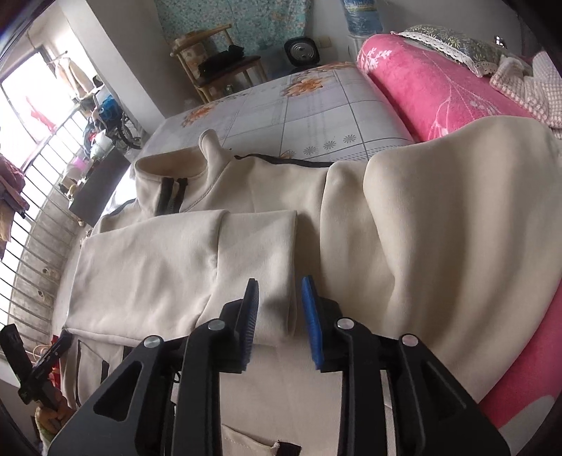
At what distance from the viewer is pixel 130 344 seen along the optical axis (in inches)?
6.39

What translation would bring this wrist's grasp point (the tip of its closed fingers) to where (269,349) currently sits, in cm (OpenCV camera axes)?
(-0.7, 4.2, 0.0)

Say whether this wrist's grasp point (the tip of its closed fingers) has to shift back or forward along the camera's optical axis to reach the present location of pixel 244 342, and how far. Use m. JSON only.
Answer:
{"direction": "back", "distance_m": 0.057}

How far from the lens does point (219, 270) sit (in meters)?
0.159

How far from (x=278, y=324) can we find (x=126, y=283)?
8.05 inches

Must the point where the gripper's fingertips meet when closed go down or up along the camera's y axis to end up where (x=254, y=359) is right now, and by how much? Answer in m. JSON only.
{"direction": "down", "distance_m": 0.050}

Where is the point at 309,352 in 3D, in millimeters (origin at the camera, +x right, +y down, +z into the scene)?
(20, 77, 122)

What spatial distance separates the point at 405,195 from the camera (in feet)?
0.361

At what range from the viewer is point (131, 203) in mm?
293

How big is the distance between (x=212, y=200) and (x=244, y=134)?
145 mm

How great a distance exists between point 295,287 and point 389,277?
6.1 centimetres

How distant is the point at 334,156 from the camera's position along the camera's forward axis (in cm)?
21.0

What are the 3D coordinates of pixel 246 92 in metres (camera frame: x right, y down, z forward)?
(-0.076, -0.334, 0.433)

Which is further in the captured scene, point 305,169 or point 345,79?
point 345,79

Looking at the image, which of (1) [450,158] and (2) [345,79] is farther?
(2) [345,79]

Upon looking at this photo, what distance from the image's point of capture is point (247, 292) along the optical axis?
104 mm

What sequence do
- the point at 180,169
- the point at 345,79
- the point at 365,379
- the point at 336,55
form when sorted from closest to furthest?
the point at 365,379
the point at 180,169
the point at 345,79
the point at 336,55

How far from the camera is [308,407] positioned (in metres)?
0.100

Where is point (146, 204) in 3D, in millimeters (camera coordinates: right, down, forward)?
(-184, -39, 259)

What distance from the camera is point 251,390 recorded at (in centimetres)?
11.7

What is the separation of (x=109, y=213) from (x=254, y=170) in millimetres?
355

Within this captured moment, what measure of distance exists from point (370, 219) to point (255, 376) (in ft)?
0.438

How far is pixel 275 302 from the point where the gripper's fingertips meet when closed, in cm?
0.8

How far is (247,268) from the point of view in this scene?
15.2 cm

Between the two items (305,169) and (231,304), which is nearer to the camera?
(231,304)

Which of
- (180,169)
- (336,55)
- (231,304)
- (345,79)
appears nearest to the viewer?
(231,304)

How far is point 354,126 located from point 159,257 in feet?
0.858
